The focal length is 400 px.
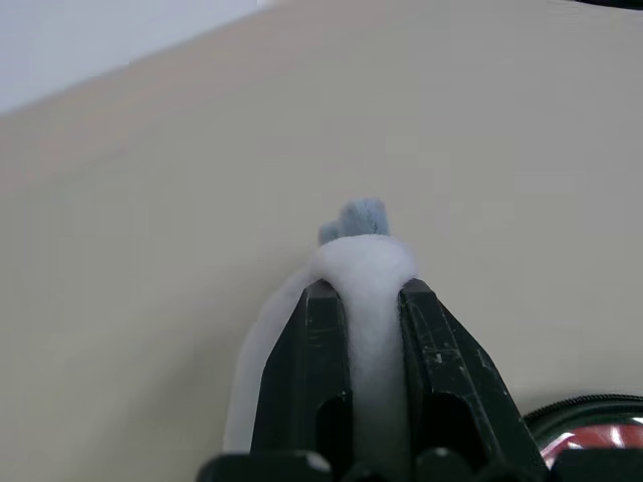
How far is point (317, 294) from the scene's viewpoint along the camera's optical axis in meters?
0.079

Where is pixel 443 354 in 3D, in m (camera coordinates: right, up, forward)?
(0.020, -0.018, 0.065)

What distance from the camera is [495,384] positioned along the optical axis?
62mm

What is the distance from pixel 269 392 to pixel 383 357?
0.071ft

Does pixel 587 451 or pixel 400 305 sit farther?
pixel 400 305

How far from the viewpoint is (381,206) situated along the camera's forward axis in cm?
12.2

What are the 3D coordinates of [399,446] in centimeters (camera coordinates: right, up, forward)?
(1.3, -3.4, 6.6)

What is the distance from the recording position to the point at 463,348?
0.220 ft

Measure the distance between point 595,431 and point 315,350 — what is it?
0.136 m

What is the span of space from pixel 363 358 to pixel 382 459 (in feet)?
0.054

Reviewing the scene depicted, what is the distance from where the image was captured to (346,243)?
0.088m

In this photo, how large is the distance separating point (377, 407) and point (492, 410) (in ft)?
0.063

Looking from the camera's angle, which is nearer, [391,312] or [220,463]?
[220,463]

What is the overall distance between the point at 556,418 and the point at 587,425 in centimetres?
1.1

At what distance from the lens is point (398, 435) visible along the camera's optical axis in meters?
0.067

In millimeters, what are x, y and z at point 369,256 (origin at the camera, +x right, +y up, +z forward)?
(10, -3, 83)

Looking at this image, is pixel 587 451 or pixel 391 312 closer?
pixel 587 451

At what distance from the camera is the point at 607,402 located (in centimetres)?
14.8

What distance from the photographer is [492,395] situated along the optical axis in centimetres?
6.1

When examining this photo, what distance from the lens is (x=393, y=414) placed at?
68mm
